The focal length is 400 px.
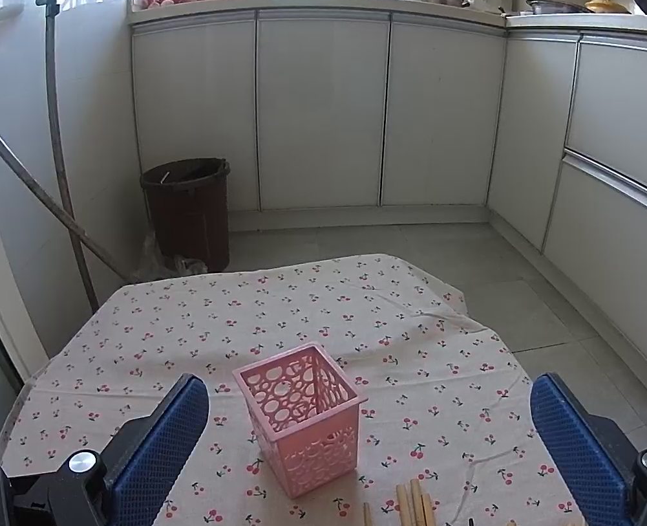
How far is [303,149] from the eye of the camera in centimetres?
123.2

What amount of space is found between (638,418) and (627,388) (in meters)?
0.093

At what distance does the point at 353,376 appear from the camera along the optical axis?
43.0cm

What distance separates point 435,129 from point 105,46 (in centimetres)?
104.9

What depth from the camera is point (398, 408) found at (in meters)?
0.387

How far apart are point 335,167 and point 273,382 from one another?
3.401 feet

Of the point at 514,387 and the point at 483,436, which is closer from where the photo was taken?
the point at 483,436

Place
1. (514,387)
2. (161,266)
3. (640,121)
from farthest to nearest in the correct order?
1. (161,266)
2. (640,121)
3. (514,387)

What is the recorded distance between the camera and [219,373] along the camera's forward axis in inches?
17.13

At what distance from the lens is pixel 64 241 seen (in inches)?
29.03

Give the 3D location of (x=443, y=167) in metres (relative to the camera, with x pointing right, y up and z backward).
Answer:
(0.407, 0.331, -1.299)

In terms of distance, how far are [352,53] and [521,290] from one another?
0.866 m

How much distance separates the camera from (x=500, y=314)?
37.53 inches

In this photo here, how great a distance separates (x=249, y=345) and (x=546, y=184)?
943 mm

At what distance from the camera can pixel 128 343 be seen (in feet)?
1.564

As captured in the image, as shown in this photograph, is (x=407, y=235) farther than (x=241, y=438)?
Yes

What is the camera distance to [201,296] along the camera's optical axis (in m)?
0.566

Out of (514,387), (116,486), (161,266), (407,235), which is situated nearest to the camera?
(116,486)

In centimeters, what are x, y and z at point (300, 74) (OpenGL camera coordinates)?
(-8.2, 56.5, -111.1)

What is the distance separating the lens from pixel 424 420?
37.2cm

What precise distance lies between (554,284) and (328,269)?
0.792 meters

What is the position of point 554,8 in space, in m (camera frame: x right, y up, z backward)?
(0.691, 0.809, -0.905)
